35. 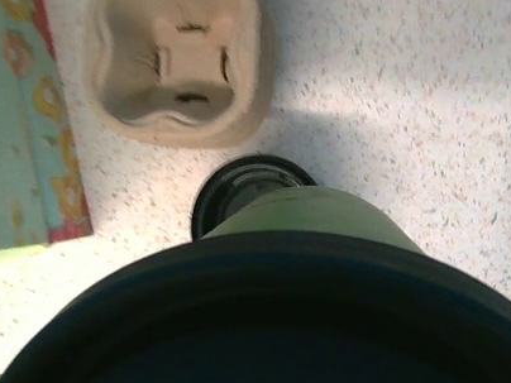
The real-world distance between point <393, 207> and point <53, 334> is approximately 31.3 cm.
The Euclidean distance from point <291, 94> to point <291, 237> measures 31.7 cm.
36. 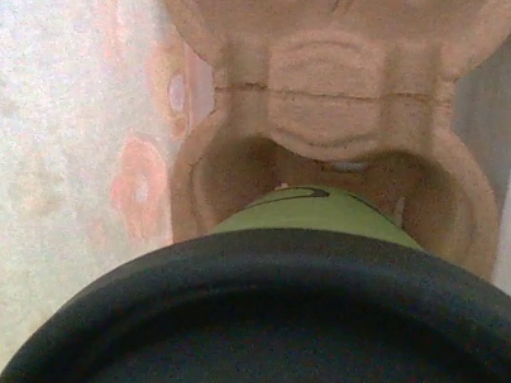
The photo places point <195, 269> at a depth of 6.1 cm.
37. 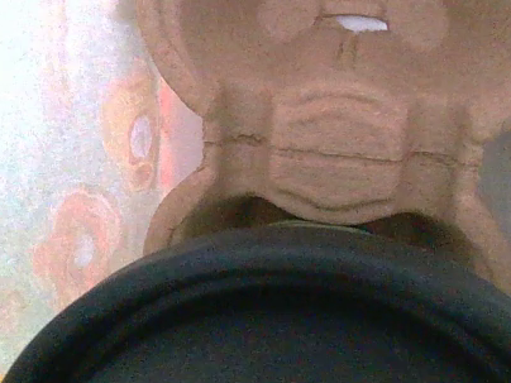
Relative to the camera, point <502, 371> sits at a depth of 6.1 cm.
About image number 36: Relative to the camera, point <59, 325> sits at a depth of 6.5 cm.
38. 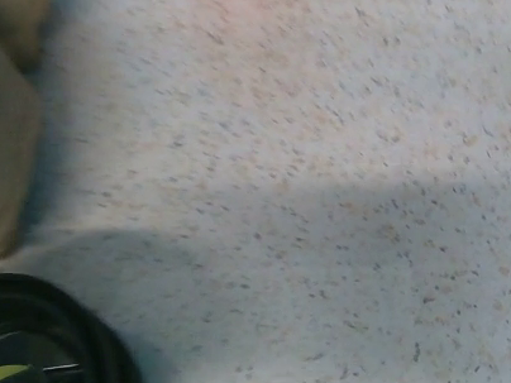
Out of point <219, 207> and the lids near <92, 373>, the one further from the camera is point <219, 207>.
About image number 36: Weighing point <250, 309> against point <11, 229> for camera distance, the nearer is point <250, 309>.
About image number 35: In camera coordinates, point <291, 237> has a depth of 5.7 cm.
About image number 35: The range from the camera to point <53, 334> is 6.1 cm.
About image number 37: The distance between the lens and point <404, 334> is 6.1 cm.
